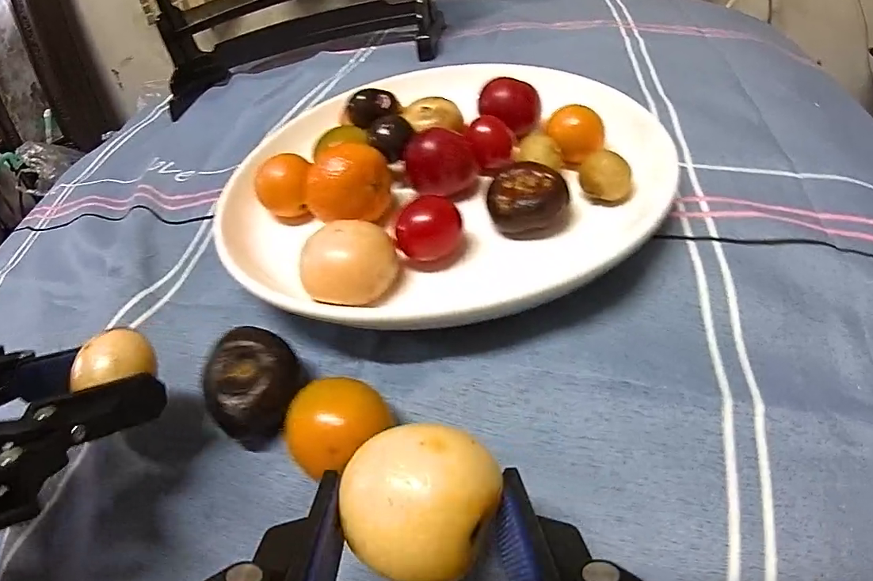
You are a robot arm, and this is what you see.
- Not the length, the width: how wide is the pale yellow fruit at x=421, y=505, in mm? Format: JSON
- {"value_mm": 36}
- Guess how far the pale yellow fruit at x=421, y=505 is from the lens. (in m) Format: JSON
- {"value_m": 0.098}
